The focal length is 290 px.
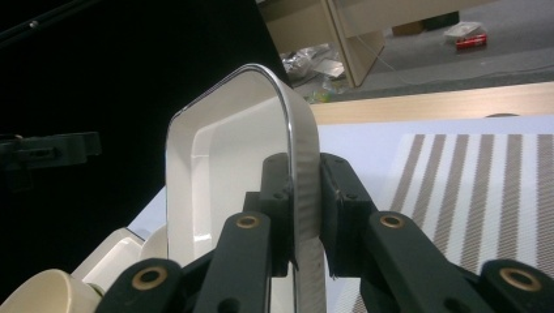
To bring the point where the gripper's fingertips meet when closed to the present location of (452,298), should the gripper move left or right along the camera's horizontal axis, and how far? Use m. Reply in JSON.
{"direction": "right", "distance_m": 0.020}

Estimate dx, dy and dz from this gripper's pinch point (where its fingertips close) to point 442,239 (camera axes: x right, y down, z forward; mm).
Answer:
(137, 66, 136)

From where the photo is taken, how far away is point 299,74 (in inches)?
90.79

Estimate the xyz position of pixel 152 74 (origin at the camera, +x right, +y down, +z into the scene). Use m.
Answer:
(-0.463, -0.305, 1.053)

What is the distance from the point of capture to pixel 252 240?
0.06m

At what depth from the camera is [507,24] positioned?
5.518ft

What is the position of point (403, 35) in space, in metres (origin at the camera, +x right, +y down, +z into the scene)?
(0.973, -0.933, 2.174)

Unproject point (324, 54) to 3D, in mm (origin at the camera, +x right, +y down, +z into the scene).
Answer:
(396, -849, 2340)

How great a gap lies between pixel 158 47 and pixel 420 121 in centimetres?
100.3

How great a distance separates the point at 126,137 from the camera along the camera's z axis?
1001mm

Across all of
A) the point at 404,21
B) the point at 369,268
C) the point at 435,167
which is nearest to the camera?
the point at 369,268

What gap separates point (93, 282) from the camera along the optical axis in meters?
0.41

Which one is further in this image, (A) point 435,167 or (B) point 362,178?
(B) point 362,178

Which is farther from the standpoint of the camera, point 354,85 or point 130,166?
point 354,85

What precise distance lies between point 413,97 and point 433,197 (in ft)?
0.75

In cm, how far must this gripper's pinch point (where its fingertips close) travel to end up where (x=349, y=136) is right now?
31.7

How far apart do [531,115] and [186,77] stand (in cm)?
110.0

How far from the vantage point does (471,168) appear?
0.939ft

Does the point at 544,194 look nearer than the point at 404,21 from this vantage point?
Yes

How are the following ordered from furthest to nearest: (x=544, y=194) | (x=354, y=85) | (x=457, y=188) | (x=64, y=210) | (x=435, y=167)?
(x=354, y=85) → (x=64, y=210) → (x=435, y=167) → (x=457, y=188) → (x=544, y=194)

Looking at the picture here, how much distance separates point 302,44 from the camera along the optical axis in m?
1.78

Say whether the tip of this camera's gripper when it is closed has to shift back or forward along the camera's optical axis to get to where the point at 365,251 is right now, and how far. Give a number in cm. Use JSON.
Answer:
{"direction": "back", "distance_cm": 4.1}

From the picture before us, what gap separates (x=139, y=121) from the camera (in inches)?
40.62

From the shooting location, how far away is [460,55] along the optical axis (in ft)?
5.41

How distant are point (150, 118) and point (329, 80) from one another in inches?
53.58

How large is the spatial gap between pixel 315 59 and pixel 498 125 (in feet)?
7.16

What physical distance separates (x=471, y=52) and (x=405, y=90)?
43.9 centimetres
